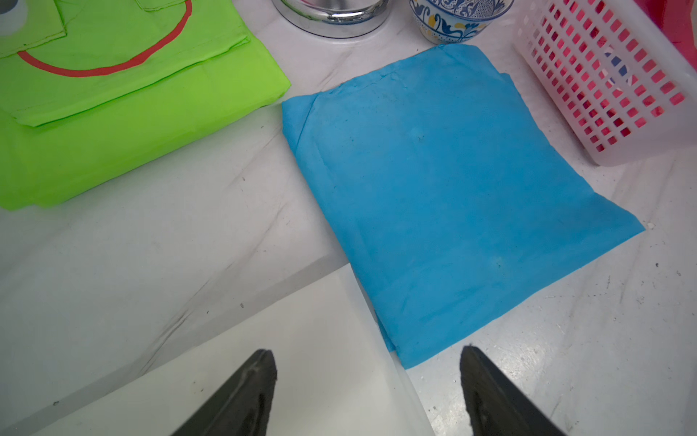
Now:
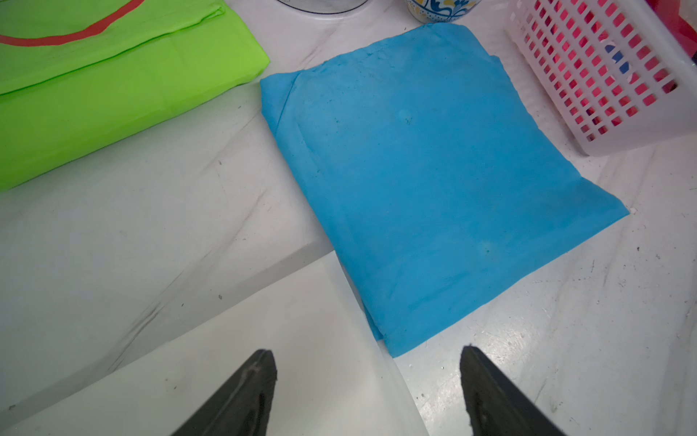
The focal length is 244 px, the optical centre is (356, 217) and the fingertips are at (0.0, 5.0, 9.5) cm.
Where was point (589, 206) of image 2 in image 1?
[602, 222]
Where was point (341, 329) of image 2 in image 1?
[352, 338]
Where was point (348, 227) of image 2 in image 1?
[363, 241]
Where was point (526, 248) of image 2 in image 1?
[538, 263]
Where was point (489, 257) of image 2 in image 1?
[500, 272]
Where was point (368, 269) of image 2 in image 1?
[381, 281]
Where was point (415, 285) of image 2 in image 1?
[427, 298]
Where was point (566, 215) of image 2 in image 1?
[579, 231]
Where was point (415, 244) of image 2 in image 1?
[427, 258]
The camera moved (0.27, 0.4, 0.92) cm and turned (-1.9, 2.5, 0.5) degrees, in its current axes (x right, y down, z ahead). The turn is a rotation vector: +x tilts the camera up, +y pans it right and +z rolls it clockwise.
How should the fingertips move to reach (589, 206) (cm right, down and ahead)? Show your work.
Match in image 1: (602, 222)
Lens distortion: small
Corrected for the turn = (602, 222) rotated by (1.9, -2.5, -0.5) degrees = (581, 212)
Disparity in x = 581 - 589 = -8 px, too small to triangulate
Depth by eye ≈ 20.2 cm
Right of the camera = (x - centre x) * depth / focal length = (589 - 356) * 20.2 / 244 = 19.3 cm
Down from the camera = (y - centre y) * depth / focal length = (206 - 217) * 20.2 / 244 = -0.9 cm
Offset = (right, down, depth) - fingertips = (19.3, -0.9, 20.2) - (0.0, 5.0, 9.5) = (19.3, -5.9, 10.7) cm
Is that point where the fingertips would close? no
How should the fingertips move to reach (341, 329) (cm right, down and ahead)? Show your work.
Match in image 1: (352, 338)
Lens distortion: small
Corrected for the turn = (352, 338) rotated by (1.9, -2.5, -0.5) degrees = (342, 328)
Disparity in x = 342 - 341 = 1 px, too small to triangulate
Depth by eye ≈ 15.8 cm
Right of the camera ≈ -1.0 cm
Down from the camera ≈ 6.8 cm
Offset = (right, down, depth) - fingertips = (-1.0, 6.8, 15.8) - (0.0, 5.0, 9.5) = (-1.0, 1.8, 6.3) cm
Is that point where the fingertips would close? no
